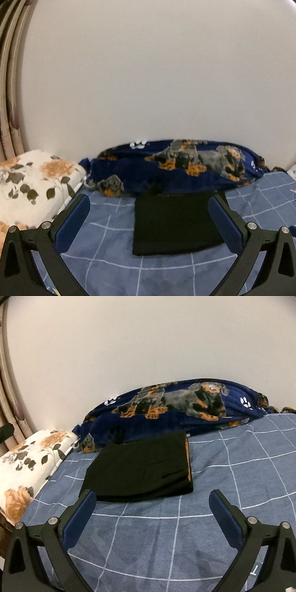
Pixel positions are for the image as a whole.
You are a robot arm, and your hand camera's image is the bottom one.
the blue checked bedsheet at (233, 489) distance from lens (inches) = 9.7
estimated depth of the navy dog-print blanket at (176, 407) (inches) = 17.1
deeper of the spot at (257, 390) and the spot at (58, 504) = spot at (257, 390)
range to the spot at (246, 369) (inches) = 17.2
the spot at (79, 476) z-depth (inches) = 17.7
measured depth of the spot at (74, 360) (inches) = 21.7
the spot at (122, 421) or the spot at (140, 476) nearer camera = spot at (140, 476)
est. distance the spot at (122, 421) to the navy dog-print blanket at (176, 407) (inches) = 7.7
